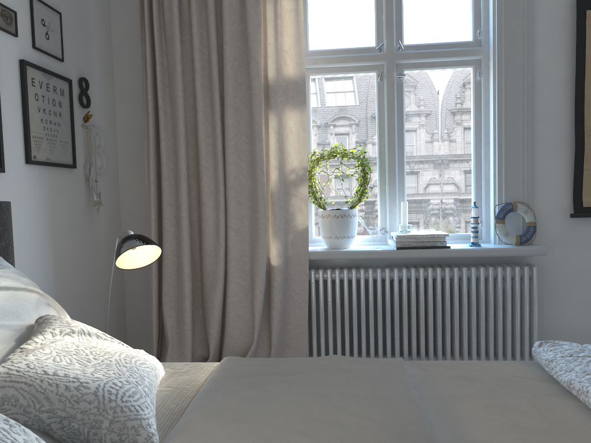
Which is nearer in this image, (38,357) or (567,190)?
(38,357)

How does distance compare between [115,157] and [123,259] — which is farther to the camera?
[115,157]

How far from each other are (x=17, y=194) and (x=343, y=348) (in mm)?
1786

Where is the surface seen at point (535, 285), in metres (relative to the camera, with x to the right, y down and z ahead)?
(1.21, 0.27, 2.58)

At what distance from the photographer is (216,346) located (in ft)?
8.55

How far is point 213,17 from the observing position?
2549 mm

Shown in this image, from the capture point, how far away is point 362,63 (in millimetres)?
2808

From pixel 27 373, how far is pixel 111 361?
203 mm

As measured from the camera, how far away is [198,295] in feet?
8.81

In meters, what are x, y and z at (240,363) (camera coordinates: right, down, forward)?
(-0.16, 0.38, 1.45)

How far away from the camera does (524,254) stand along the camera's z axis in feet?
8.32

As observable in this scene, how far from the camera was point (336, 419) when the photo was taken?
955 millimetres

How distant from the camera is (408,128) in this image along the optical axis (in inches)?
112

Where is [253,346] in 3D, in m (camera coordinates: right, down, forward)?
(-0.21, 0.57, 2.54)

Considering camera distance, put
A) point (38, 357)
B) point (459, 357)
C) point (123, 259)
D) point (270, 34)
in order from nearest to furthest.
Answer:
point (38, 357) < point (123, 259) < point (270, 34) < point (459, 357)

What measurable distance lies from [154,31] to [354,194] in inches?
52.0

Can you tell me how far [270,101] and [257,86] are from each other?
0.32 feet

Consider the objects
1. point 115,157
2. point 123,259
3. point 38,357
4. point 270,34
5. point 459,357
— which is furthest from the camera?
point 115,157

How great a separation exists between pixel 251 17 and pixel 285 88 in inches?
14.7

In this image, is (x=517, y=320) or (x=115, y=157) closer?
(x=517, y=320)

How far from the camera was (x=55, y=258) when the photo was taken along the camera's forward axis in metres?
2.27

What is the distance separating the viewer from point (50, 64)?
2.26 meters

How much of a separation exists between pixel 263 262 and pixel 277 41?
3.59 ft
